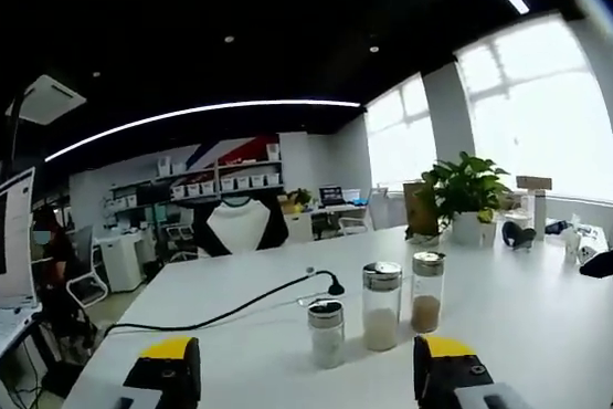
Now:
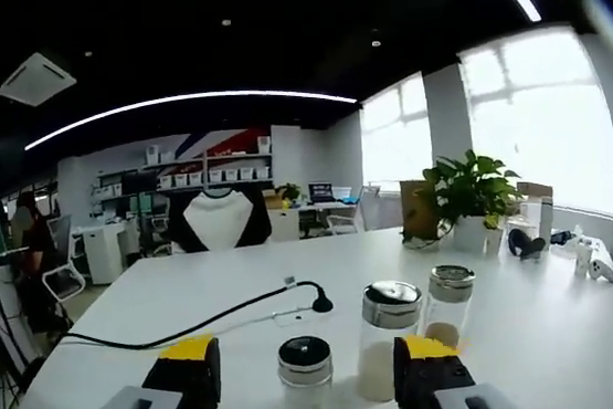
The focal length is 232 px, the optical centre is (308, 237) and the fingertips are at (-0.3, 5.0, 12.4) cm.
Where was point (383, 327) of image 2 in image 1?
[376, 290]
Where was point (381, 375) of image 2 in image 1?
[380, 328]
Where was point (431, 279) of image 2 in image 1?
[414, 261]
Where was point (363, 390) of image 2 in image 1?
[368, 343]
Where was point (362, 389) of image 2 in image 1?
[368, 342]
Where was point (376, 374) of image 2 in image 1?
[376, 327]
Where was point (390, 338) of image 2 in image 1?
[387, 306]
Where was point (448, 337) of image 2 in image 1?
[430, 305]
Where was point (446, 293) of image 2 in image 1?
[425, 270]
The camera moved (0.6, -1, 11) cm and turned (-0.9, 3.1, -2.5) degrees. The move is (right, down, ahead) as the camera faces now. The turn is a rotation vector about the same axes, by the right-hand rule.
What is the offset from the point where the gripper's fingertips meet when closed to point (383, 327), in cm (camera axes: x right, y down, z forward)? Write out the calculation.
Match in image 1: (376, 290)
Lens distortion: too large to triangulate
Estimated depth ≈ 17.7 cm
Right of the camera ≈ 6.3 cm
Down from the camera ≈ 7.6 cm
From the fingertips = (right, down, depth) - fingertips = (6.3, 7.6, 17.7) - (-0.3, 5.0, 12.4) = (6.6, 2.6, 5.3) cm
Would closing now pinch that exact spot? no
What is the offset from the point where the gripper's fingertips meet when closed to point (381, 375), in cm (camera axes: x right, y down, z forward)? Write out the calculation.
Match in image 1: (380, 328)
Lens distortion: too large to triangulate
Estimated depth ≈ 18.7 cm
Right of the camera ≈ 7.0 cm
Down from the camera ≈ 13.2 cm
From the fingertips = (right, down, depth) - fingertips = (7.0, 13.2, 18.7) - (-0.3, 5.0, 12.4) = (7.3, 8.2, 6.3) cm
Would closing now pinch that exact spot? no
